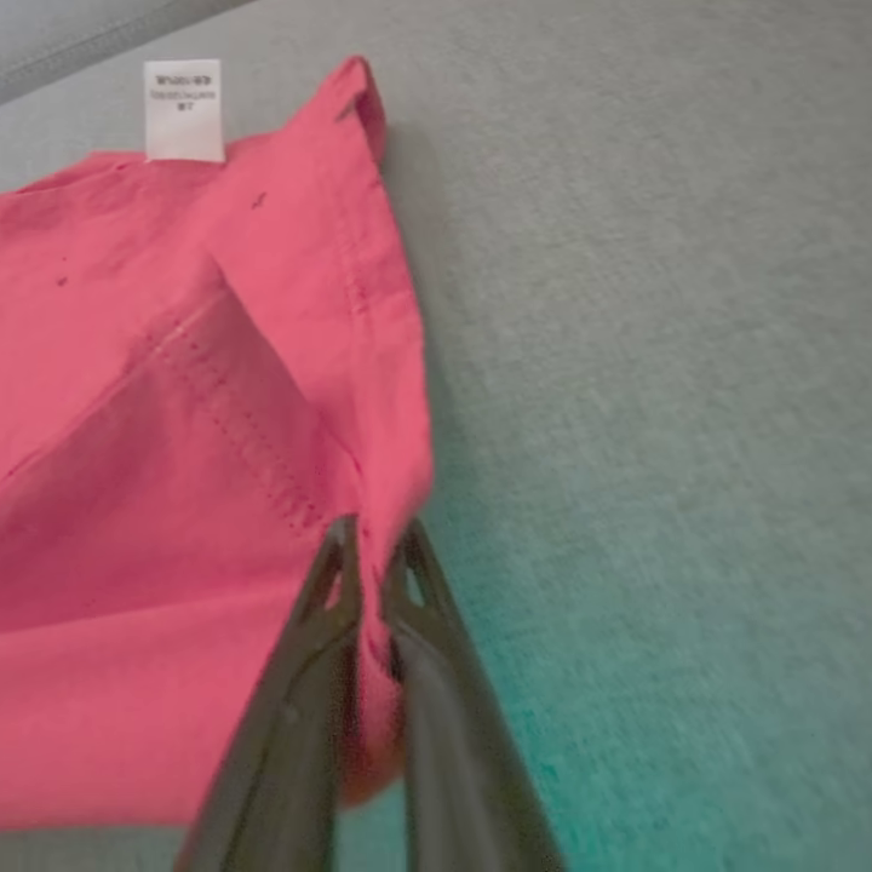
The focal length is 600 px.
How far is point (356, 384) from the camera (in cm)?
13.9
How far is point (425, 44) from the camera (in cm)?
23.2
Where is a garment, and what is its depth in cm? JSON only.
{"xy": [13, 434], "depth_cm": 16.6}
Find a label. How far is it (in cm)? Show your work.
Pixel: (181, 80)
Endpoints: (146, 111), (221, 110)
Apparent span = √((221 - 146)² + (111 - 110)²) = 75 px
Physical span ≈ 2.6 cm
Distance = focal length × physical span / apparent span = 600 × 2.6 / 75 = 20.8 cm
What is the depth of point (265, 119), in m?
0.226
